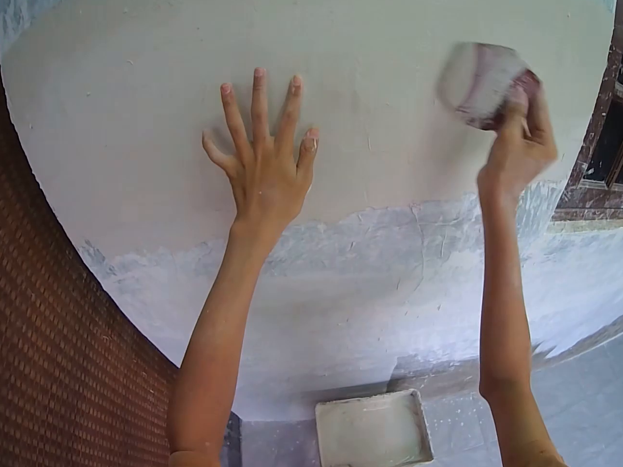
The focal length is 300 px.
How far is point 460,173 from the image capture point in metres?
0.36

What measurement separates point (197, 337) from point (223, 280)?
2.57 inches

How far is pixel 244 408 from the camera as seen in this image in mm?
1169

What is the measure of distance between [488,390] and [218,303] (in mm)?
331

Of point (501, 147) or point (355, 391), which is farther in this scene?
point (355, 391)

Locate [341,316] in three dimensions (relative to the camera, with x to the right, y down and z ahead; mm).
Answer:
(61, 176, 610)

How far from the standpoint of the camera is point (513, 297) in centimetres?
25.5

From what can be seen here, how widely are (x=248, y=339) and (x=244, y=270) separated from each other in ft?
1.50

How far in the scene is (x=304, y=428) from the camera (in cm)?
121.1

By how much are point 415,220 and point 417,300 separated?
22.9 cm

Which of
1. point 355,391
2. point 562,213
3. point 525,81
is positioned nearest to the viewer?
point 525,81

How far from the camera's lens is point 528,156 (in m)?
0.21

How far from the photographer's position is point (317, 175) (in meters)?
0.37

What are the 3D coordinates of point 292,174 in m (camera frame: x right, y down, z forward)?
(-0.020, -0.062, 0.307)

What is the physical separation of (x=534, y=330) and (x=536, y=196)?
66.7 cm

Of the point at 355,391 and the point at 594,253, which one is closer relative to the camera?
the point at 594,253

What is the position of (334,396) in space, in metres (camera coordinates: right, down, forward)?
(0.071, 0.639, 1.040)

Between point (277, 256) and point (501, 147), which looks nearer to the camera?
point (501, 147)

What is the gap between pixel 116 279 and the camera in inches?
20.30

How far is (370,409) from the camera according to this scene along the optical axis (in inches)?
33.99

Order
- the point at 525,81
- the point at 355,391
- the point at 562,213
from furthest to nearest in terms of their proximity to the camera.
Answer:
the point at 355,391
the point at 562,213
the point at 525,81

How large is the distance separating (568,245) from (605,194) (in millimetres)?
158

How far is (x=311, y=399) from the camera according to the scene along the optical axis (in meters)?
1.06
